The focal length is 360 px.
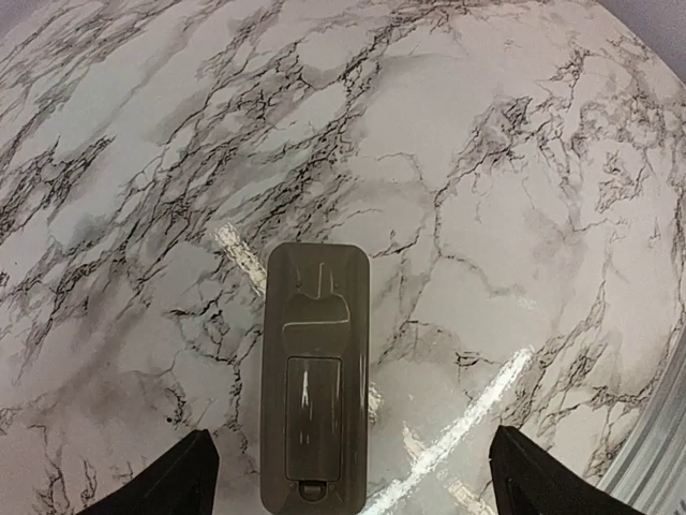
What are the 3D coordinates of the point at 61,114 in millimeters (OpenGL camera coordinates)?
(-228, 119, -207)

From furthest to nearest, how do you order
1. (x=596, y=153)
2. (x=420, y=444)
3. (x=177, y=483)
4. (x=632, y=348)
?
(x=596, y=153) > (x=632, y=348) > (x=420, y=444) > (x=177, y=483)

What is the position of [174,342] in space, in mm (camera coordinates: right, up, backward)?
(-91, -40, -171)

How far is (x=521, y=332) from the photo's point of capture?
0.607 ft

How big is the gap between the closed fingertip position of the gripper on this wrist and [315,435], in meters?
0.056

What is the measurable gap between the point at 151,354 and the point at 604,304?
0.271m

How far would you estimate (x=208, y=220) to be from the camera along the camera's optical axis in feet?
0.625

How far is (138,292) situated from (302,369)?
10.4 cm

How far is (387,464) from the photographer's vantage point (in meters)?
0.162

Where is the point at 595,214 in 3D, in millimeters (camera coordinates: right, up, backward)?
(172, 36, -212)

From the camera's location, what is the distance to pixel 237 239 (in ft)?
0.619

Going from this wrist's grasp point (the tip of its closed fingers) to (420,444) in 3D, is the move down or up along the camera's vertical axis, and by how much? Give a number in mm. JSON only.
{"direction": "down", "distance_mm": 37}

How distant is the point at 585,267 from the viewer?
0.655ft

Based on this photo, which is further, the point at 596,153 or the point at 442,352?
the point at 596,153

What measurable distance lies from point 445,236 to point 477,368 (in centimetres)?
7.4

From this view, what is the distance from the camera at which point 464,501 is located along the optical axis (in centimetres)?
15.7

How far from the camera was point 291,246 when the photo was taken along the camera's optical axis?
0.561 feet

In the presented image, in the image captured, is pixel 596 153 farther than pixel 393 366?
Yes

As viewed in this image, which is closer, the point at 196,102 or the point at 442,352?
the point at 442,352

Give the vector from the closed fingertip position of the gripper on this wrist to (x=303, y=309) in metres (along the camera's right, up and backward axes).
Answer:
(-0.021, 0.033, -0.066)

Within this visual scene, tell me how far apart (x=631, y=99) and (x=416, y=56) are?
229mm

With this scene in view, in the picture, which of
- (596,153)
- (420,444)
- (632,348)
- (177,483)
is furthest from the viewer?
(596,153)

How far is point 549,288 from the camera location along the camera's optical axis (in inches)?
7.62

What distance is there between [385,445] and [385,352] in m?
0.048

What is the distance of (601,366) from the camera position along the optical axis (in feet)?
0.597

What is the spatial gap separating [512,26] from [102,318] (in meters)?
0.397

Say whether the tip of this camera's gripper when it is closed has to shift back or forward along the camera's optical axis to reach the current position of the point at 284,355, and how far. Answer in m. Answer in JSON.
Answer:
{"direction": "forward", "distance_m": 0.060}
